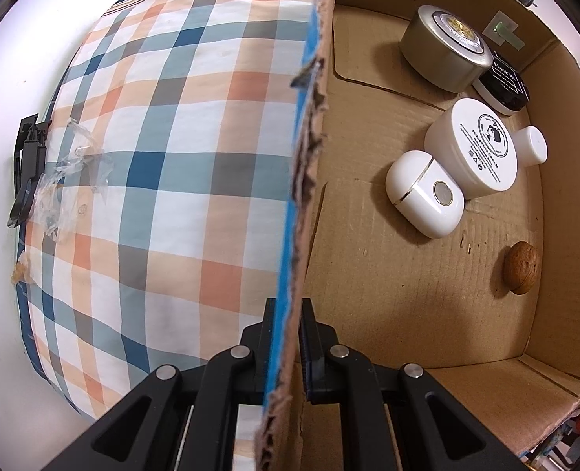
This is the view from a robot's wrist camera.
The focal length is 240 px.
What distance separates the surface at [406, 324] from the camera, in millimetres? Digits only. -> 145
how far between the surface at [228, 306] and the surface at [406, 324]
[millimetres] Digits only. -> 124
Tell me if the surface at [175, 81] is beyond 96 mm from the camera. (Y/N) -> Y.
